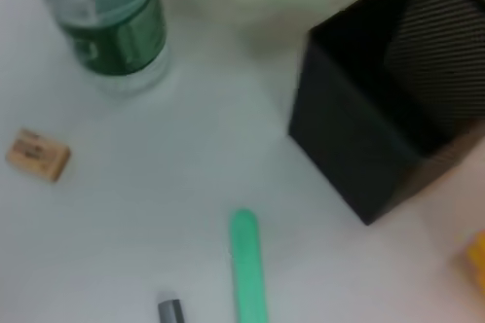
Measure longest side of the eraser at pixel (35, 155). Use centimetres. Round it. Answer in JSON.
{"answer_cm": 3}
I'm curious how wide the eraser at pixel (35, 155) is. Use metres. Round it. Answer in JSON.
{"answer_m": 0.02}
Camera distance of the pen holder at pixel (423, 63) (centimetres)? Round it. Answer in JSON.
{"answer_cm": 32}
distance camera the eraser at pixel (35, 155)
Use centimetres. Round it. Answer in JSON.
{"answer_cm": 35}
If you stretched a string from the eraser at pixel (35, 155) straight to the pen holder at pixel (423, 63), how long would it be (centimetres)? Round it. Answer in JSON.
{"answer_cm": 22}
